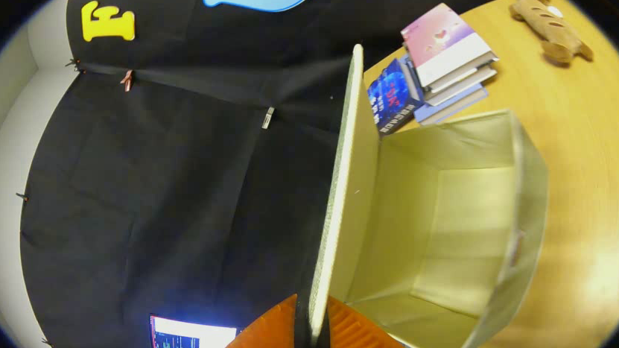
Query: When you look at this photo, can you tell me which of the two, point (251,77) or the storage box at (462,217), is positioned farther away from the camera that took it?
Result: Point (251,77).
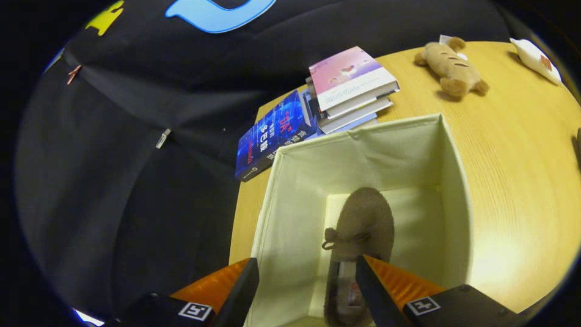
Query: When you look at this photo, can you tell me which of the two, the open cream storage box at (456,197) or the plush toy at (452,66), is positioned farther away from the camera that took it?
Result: The plush toy.
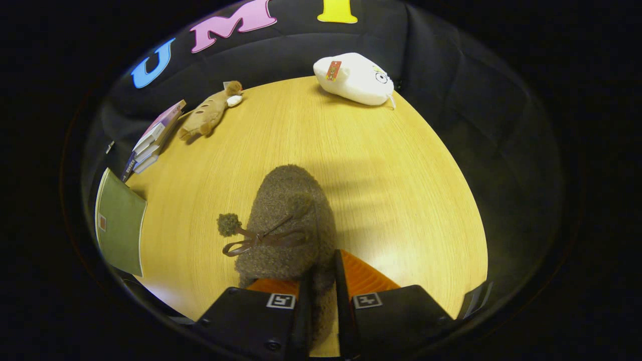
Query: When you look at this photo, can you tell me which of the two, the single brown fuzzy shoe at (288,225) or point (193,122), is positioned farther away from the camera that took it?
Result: Point (193,122).
